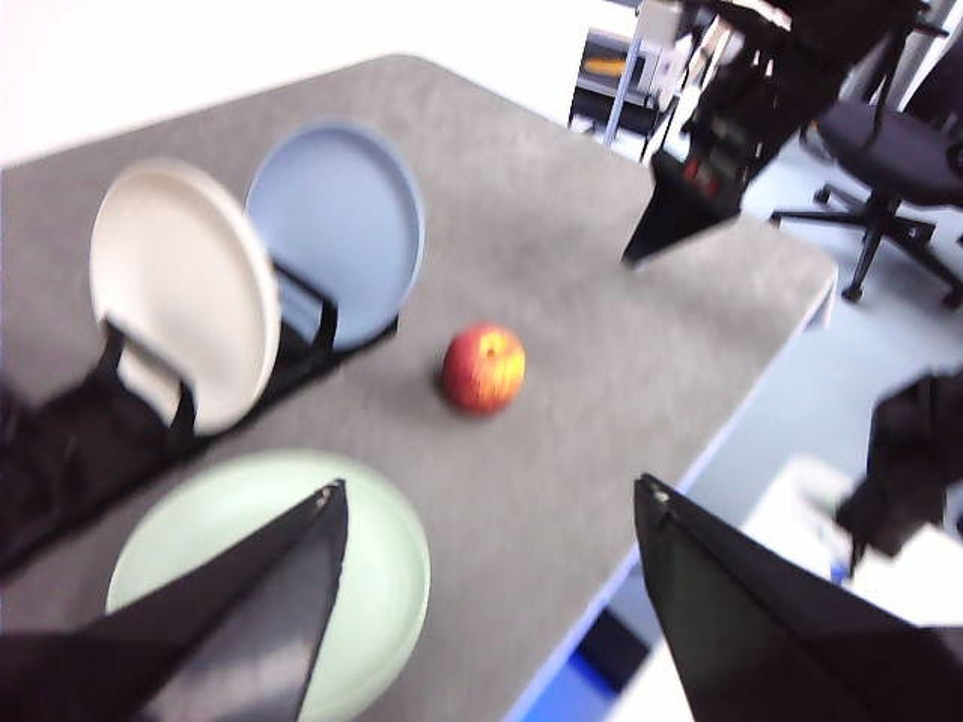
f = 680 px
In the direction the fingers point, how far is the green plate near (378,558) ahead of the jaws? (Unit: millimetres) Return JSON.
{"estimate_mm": 292}

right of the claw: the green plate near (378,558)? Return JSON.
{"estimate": false}

